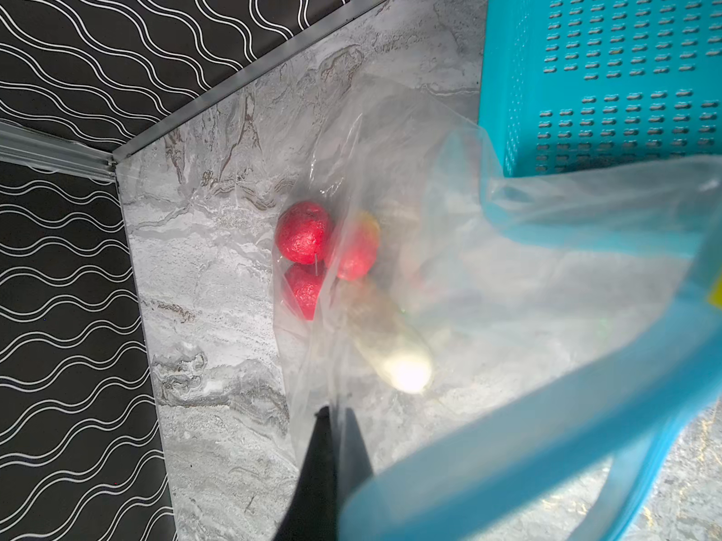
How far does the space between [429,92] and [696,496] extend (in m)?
0.38

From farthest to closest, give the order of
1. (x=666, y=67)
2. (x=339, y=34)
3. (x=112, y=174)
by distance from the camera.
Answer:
(x=112, y=174) → (x=339, y=34) → (x=666, y=67)

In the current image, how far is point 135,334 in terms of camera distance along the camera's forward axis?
486mm

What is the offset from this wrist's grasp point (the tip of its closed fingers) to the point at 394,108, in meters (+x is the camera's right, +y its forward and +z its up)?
(0.042, 0.219, 0.206)

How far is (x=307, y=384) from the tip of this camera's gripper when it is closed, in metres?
0.27

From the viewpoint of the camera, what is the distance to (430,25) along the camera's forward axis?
0.988 feet

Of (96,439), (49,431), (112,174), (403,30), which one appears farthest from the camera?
(112,174)

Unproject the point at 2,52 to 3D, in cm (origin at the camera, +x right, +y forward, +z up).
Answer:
(-38.0, 28.1, 21.5)

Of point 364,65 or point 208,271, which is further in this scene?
point 208,271

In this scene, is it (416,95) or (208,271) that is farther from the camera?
(208,271)

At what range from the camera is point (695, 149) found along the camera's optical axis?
0.25 m

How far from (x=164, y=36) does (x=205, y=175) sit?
0.15m

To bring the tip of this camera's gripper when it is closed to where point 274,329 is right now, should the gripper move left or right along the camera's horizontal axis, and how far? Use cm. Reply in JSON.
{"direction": "left", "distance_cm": 9.9}

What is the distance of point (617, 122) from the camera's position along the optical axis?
260mm

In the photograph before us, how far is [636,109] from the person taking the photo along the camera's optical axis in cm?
25.9

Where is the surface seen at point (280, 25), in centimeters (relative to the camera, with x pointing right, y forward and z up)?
(-10.0, 35.2, 28.3)

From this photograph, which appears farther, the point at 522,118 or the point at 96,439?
the point at 96,439

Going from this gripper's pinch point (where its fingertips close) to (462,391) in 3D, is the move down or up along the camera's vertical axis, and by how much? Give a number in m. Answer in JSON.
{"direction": "down", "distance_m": 0.062}

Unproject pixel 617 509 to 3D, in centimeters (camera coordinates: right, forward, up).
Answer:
(20.7, 27.2, -18.0)

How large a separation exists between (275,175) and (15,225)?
361 millimetres

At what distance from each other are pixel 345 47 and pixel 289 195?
0.547 feet

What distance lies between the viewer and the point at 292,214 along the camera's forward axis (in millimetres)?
316

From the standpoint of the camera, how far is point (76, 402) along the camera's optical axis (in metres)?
0.39

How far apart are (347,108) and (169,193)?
0.28m

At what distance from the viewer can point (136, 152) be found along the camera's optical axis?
45.2 cm

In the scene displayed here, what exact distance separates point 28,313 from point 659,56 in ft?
2.33

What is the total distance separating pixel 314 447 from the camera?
77 mm
